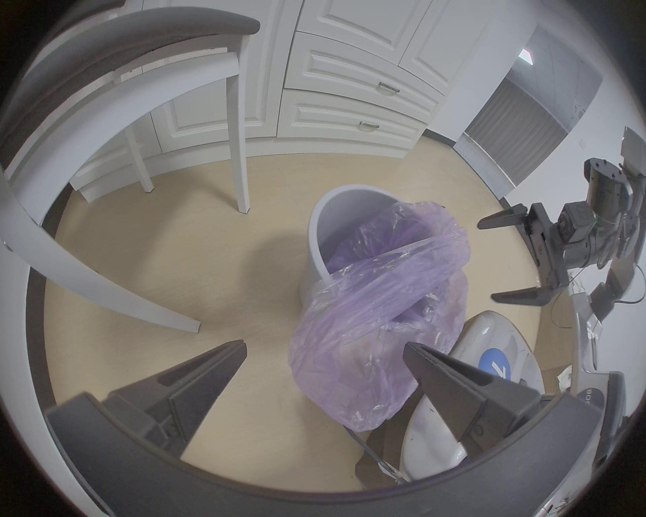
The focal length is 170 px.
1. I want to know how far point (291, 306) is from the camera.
39.2 cm
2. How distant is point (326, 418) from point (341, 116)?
93.0 cm
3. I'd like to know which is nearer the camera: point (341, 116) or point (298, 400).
Point (298, 400)
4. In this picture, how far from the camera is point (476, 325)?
22.4 cm
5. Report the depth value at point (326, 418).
28.0 cm
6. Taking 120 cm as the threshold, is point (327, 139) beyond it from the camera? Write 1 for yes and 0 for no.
0
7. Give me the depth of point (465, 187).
112.8 cm
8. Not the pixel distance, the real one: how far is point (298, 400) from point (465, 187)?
172.2 cm
